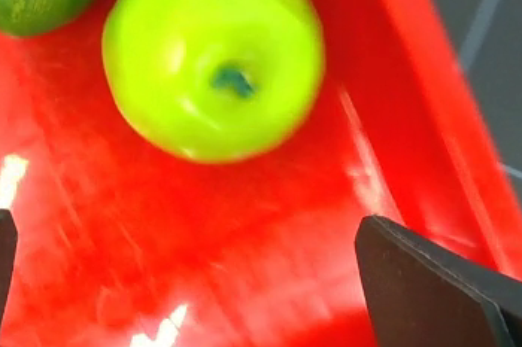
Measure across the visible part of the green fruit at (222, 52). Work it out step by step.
True size ≈ 7.6 cm
Edge pixels: (103, 52), (322, 52)
Size in pixels = 322 - 103 = 219 px
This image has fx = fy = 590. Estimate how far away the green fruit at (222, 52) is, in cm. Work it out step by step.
Distance from the camera = focal length * true size / size in pixels = 590 * 7.6 / 219 = 20.5 cm
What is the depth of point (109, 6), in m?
0.258
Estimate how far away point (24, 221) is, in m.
0.268
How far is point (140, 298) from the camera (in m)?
0.270
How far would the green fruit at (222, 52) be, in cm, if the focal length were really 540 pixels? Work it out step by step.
Distance from the camera = focal length * true size / size in pixels = 540 * 7.6 / 219 = 18.7 cm
